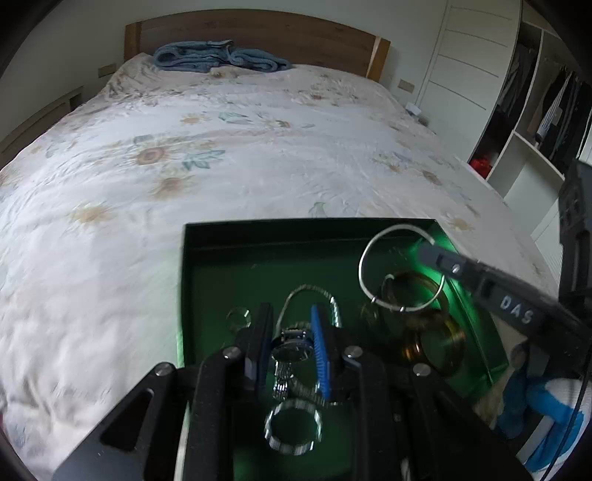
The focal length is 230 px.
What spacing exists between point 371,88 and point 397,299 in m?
1.332

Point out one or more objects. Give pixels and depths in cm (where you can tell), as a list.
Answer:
- amber bangles [437,333]
- faceted silver ring [292,425]
- fine chain [306,286]
- green tray [192,259]: 18.5 cm
- floral bedspread [221,147]: 34.3 cm
- silver wristwatch [291,350]

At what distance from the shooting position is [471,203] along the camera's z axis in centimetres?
41.6

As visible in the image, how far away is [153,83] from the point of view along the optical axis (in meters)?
0.713

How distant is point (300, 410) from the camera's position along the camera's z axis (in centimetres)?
13.1

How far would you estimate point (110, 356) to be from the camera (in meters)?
0.120

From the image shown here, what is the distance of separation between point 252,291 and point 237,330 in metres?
0.037

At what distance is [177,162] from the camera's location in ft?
0.974

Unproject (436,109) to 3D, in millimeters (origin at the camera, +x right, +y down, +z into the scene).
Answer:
(1192, -1163, 1354)

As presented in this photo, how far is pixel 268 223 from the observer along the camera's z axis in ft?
0.664

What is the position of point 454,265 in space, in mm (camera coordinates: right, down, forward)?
(96, 10, 111)

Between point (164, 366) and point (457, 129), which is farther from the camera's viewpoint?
point (457, 129)

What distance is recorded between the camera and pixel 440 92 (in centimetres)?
124.4

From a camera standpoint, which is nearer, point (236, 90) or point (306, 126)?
point (306, 126)

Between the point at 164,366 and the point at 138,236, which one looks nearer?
the point at 164,366

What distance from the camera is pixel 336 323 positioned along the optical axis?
0.178 meters

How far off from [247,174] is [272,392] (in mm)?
265

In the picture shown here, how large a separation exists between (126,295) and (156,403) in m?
0.153
